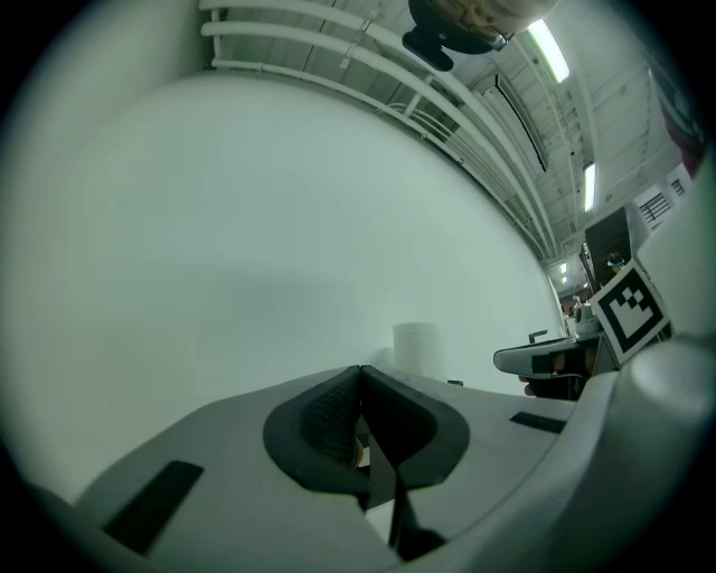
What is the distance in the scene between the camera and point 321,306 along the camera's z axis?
0.811 ft

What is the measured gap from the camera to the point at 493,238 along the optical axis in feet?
2.847

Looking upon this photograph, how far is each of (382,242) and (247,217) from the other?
263 mm

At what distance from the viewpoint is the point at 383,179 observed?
478 millimetres

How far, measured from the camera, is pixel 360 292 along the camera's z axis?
0.287 metres

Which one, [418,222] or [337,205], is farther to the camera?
[418,222]

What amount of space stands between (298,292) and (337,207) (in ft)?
0.674

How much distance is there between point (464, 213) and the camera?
743 mm

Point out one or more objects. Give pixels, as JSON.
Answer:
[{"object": "roll", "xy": [421, 349]}]

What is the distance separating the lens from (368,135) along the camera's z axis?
60.9 cm

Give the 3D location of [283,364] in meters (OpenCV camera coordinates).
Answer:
(-0.096, 0.103, 0.195)

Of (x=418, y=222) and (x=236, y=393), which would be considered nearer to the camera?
(x=236, y=393)

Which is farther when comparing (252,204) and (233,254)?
(252,204)

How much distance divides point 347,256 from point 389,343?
169mm

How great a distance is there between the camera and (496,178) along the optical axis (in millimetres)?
1365

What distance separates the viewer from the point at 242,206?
0.242 m

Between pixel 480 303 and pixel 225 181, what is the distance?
2.420ft

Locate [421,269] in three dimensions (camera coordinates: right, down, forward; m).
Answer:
(0.149, -0.037, 0.386)
